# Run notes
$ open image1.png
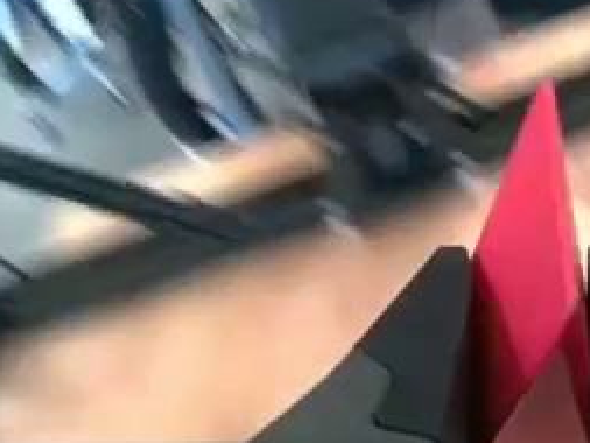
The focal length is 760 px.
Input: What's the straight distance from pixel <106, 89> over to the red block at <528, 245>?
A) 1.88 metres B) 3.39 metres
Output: B)
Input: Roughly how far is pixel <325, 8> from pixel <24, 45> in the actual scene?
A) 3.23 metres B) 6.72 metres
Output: A)
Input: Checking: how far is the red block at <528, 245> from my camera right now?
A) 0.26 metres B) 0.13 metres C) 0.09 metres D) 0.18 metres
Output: C)
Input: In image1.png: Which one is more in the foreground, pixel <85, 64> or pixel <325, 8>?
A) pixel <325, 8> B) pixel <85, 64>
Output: A)
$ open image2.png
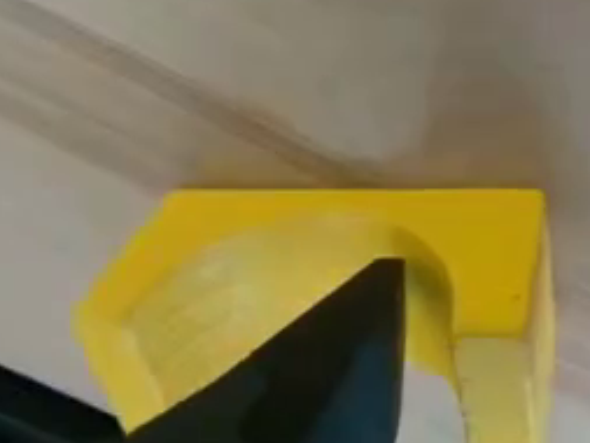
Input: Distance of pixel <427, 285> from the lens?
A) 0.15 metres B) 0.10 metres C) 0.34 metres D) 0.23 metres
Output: B)
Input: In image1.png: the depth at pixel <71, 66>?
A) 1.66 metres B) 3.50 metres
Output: B)
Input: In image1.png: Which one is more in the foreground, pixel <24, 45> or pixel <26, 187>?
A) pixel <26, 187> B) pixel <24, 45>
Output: A)
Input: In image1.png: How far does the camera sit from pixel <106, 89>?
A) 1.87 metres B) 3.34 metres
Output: B)
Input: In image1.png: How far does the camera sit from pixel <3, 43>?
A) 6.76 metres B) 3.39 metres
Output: B)
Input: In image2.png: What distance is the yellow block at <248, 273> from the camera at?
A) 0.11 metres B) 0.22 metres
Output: A)
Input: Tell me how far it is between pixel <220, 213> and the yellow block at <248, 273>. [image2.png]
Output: 0.01 metres
